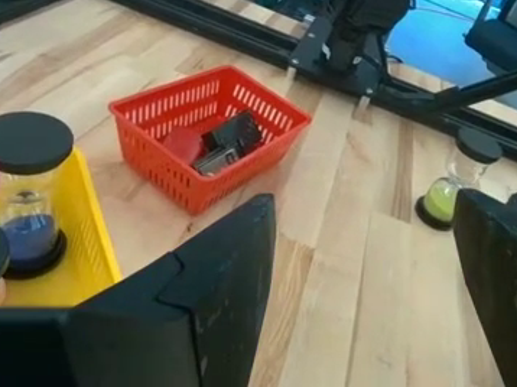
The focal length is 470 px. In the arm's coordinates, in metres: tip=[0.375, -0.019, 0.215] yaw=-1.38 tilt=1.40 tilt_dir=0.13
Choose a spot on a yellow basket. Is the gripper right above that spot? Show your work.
Yellow basket: at (85, 273)
Where the gripper would land: below the picture
Offset right in the picture ≈ -0.105 m
Offset up in the picture ≈ 0.125 m
Picture right, in the arm's axes = (cos(yaw), sin(yaw)) = (cos(-1.38), sin(-1.38)) = (0.190, -0.982)
Picture up, in the arm's axes = (-sin(yaw), cos(yaw)) = (0.982, 0.190)
Move = offset right × picture right + offset up × picture up = -0.105 × (0.190, -0.982) + 0.125 × (0.982, 0.190) = (0.103, 0.127) m
New position = tip + move = (0.375, -0.019) + (0.103, 0.127) = (0.478, 0.108) m
Length of the move = √(0.103² + 0.127²) = 0.164 m
Lined up (within 0.02 m)? 0.164 ≥ 0.02, so no
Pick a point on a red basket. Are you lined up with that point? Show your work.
Red basket: at (204, 98)
Where the gripper would land: below the picture
Offset right in the picture ≈ -0.084 m
Offset up in the picture ≈ 0.343 m
Picture right, in the arm's axes = (cos(yaw), sin(yaw)) = (cos(-1.38), sin(-1.38)) = (0.190, -0.982)
Picture up, in the arm's axes = (-sin(yaw), cos(yaw)) = (0.982, 0.190)
Move = offset right × picture right + offset up × picture up = -0.084 × (0.190, -0.982) + 0.343 × (0.982, 0.190) = (0.321, 0.148) m
New position = tip + move = (0.375, -0.019) + (0.321, 0.148) = (0.696, 0.129) m
Length of the move = √(0.321² + 0.148²) = 0.353 m
Lined up (within 0.02 m)? 0.353 ≥ 0.02, so no
